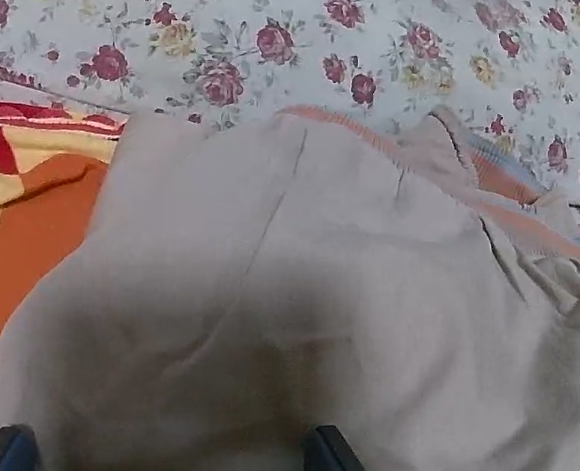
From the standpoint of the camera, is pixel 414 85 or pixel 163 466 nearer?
pixel 163 466

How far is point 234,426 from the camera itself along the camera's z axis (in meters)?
0.11

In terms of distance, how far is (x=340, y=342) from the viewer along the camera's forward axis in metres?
0.13

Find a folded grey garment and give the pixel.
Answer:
[341,302]

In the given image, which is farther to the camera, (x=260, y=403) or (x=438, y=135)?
(x=438, y=135)

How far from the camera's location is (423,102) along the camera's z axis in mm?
329

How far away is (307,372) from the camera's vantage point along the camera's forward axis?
12.1 cm

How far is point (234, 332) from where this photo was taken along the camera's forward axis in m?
0.12

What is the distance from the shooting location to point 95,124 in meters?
0.28

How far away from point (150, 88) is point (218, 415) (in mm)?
242

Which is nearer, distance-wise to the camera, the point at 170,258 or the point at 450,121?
the point at 170,258

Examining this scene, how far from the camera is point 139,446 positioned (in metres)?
0.10

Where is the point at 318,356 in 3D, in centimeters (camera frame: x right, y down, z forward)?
(0.9, 3.3, 12.4)

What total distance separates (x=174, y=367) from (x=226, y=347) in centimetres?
1.5

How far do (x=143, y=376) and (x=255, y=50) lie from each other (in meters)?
0.25

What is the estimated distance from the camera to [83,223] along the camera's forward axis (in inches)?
7.85

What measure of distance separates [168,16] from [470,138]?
9.28 inches

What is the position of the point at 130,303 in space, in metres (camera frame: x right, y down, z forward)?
(-0.043, 0.018, 0.119)
